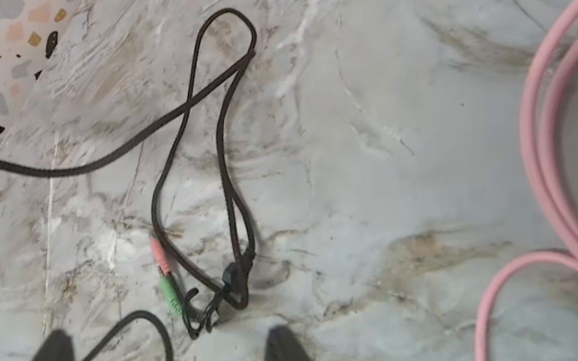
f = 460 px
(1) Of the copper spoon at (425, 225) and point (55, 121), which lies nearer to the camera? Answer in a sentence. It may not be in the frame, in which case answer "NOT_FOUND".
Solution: NOT_FOUND
(2) Locate any plugs with one point. It may not be in the frame, in which case answer "NOT_FOUND".
Solution: (166, 283)
